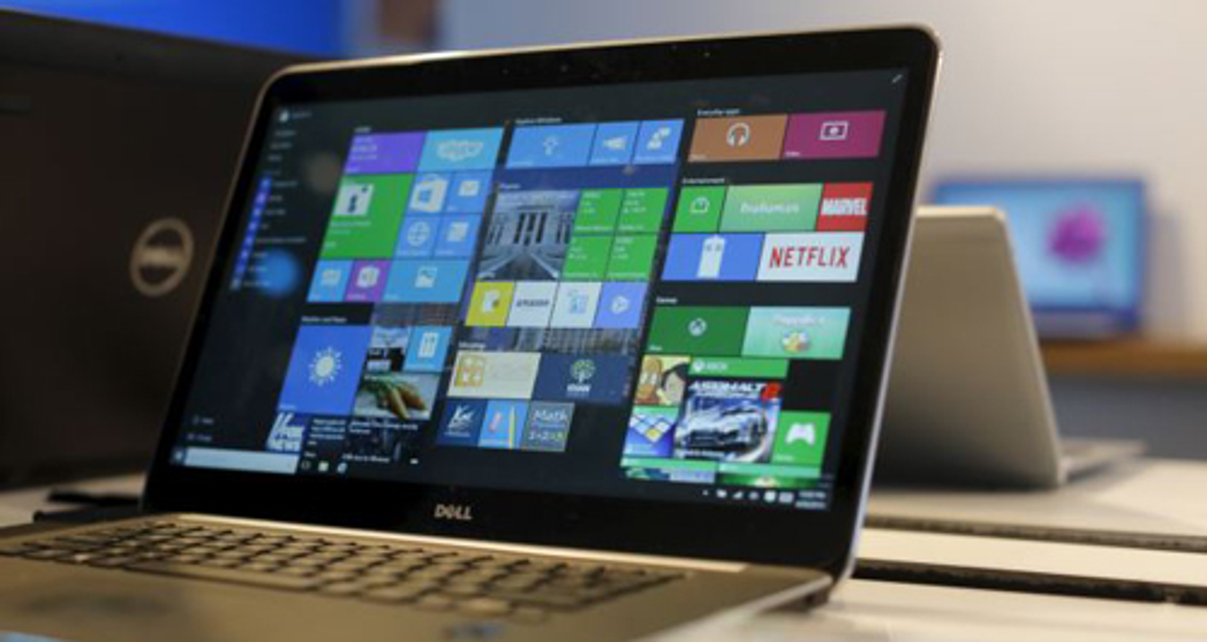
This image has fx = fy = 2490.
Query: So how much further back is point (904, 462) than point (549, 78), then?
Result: 0.27 m
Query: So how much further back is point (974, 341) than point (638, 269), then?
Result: 0.20 m
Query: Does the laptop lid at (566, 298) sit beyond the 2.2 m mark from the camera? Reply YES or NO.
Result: NO
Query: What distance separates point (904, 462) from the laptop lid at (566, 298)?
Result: 0.41 m
